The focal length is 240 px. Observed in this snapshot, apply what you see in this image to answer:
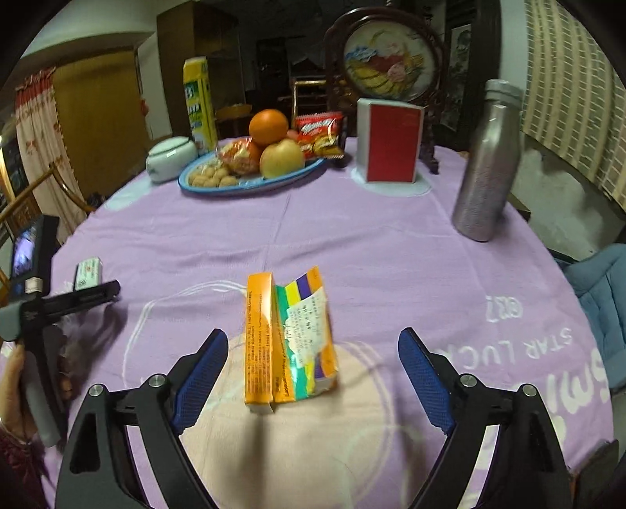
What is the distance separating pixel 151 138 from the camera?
1.84 meters

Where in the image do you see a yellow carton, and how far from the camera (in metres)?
(199, 104), 0.436 metres

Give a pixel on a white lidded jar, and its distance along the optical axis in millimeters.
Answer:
(169, 158), 439 millimeters

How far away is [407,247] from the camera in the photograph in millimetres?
264

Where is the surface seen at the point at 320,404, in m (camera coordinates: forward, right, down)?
(0.148, 0.004, 0.095)

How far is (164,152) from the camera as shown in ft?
1.42

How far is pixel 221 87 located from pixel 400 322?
3.06m

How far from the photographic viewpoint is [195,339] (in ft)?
0.61

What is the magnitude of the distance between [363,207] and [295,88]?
1.14 meters

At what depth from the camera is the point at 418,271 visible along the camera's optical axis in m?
0.24

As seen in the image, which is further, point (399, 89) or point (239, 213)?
point (399, 89)

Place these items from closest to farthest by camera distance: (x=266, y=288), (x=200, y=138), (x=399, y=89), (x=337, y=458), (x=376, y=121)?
(x=337, y=458), (x=266, y=288), (x=376, y=121), (x=399, y=89), (x=200, y=138)

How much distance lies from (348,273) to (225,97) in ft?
10.02

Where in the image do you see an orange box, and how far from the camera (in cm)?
(287, 340), 18.2 cm

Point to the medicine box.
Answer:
(88,271)

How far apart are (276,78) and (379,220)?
5.26m

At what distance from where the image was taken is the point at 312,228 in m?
0.30

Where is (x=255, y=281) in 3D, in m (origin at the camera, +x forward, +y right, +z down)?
(0.191, -0.048, 0.012)

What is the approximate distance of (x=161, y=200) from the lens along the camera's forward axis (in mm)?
397

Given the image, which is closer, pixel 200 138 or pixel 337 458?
pixel 337 458

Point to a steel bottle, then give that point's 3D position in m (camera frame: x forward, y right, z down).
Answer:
(487, 165), at (0.214, 0.207, -0.122)

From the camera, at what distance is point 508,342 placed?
164mm

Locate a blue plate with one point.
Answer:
[250,181]
